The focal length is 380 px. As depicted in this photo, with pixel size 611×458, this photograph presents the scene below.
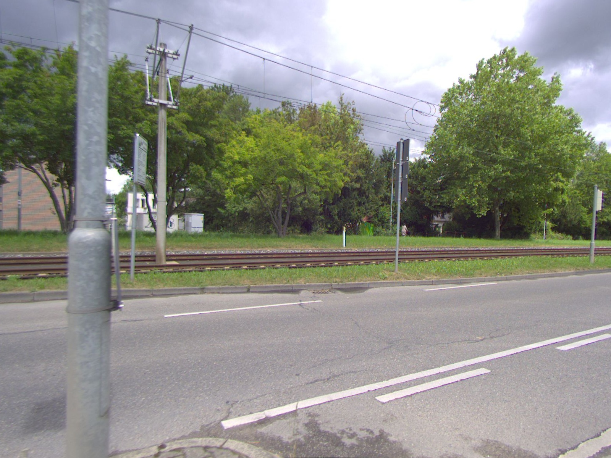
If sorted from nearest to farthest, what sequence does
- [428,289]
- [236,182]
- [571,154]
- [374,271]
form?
[428,289], [374,271], [236,182], [571,154]

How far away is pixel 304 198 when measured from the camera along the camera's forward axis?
3234 cm

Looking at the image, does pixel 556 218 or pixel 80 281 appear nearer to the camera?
pixel 80 281

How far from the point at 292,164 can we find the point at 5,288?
599 inches

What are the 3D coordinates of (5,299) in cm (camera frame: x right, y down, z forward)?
(-535, 121, 704)

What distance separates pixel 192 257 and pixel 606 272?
15.5 metres

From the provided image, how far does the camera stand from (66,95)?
1523 millimetres

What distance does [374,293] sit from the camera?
329 inches

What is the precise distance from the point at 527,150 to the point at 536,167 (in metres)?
4.55

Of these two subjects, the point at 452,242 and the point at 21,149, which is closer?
the point at 21,149

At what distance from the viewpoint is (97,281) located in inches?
319

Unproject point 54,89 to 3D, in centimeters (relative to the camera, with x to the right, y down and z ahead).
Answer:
(-96, -52, 151)

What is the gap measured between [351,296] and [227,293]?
8.62 feet

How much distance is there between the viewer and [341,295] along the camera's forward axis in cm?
800

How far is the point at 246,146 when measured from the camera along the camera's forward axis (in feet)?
71.1

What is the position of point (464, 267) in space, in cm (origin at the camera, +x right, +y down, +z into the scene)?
(493, 115, 1140)

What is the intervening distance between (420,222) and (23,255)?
38.2m

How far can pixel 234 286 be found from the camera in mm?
8507

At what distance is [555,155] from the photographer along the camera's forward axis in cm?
3052

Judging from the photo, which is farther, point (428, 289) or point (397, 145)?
point (397, 145)

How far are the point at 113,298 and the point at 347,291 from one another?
4750 millimetres

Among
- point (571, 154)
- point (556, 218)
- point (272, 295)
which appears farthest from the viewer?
point (556, 218)

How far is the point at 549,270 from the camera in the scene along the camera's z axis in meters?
12.6
